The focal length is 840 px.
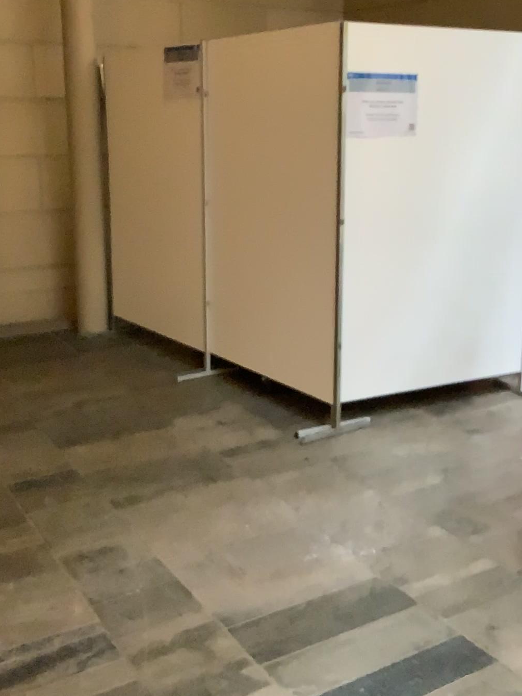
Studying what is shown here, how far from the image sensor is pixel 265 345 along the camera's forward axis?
14.9 ft

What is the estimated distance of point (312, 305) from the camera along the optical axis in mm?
4121

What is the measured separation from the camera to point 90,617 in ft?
8.64

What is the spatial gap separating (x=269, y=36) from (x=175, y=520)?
2383 millimetres

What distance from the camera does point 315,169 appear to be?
394 cm

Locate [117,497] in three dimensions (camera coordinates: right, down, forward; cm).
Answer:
(-58, 60, 344)

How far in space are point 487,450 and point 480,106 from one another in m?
1.70

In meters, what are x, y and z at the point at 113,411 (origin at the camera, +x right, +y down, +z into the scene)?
(-0.77, 0.33, 4.41)

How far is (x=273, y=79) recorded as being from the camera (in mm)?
4124

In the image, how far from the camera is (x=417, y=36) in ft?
12.8

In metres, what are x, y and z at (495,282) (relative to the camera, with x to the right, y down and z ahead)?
(1.25, -0.35, 4.42)

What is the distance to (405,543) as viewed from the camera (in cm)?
307

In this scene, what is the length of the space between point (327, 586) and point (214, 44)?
3024 mm

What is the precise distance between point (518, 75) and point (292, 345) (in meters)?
1.81

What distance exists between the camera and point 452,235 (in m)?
4.24

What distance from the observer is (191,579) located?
2.84 m

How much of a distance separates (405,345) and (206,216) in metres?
1.41

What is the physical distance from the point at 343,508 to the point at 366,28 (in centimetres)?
218
